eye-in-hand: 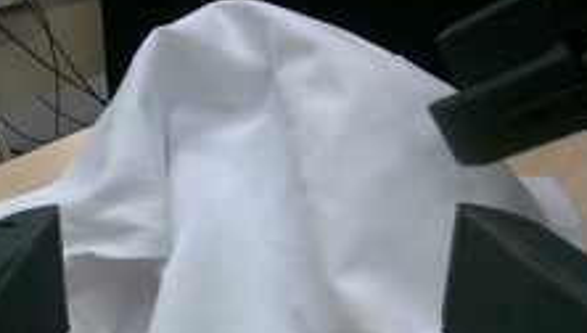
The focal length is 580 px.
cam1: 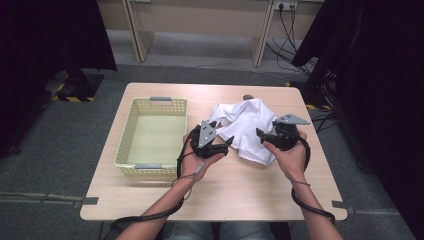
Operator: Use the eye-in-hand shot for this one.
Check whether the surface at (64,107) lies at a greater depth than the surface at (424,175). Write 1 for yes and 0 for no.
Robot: 1
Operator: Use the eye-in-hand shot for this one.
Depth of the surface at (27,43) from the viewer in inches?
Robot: approximately 59.0 in
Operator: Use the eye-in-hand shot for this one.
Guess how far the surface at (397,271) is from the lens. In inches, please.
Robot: approximately 8.1 in
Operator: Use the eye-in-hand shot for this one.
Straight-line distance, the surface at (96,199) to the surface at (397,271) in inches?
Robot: approximately 4.5 in
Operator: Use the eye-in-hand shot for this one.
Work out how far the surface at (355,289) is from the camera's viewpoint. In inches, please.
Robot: approximately 7.9 in
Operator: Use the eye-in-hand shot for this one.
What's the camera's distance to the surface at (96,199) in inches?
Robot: approximately 8.5 in
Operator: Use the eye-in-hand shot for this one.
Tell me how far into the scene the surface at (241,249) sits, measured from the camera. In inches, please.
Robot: approximately 8.6 in
